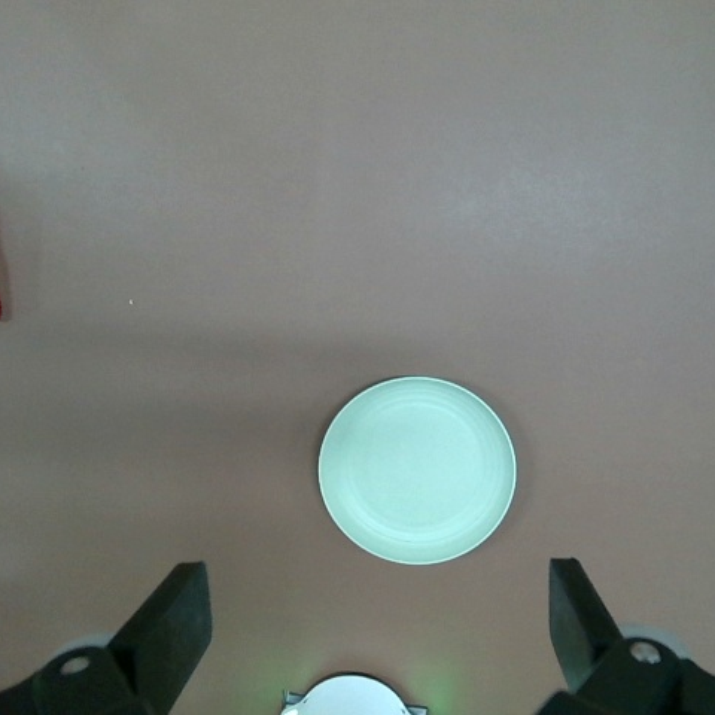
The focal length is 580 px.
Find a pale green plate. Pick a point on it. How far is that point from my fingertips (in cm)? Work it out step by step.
Where the fingertips would meet: at (379, 569), depth ~ 16.4 cm
Pale green plate: at (416, 462), depth ~ 66.5 cm
Forward = object depth - fingertip depth = 66.5 - 16.4 = 50.1 cm
Right of the fingertips ~ 0.9 cm
Down from the fingertips ~ 5.8 cm
Straight-line distance = sqrt(forward**2 + right**2 + down**2) = sqrt(50.1**2 + 0.9**2 + 5.8**2) = 50.4 cm
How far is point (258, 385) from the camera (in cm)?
66.0
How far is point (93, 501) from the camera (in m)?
0.693
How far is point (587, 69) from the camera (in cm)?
58.7
